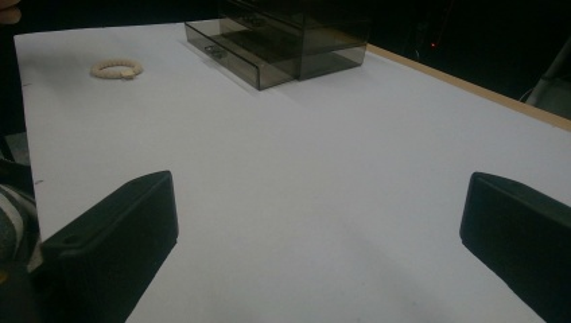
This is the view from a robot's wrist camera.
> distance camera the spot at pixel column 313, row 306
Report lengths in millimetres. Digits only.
160
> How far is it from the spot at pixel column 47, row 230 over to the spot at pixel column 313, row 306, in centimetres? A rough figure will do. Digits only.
17
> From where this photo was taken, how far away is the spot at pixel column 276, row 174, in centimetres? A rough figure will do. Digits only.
25
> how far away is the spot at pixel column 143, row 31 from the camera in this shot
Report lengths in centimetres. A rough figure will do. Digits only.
53
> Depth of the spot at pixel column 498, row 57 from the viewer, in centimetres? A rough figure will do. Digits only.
101
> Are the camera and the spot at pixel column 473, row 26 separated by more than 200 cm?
No
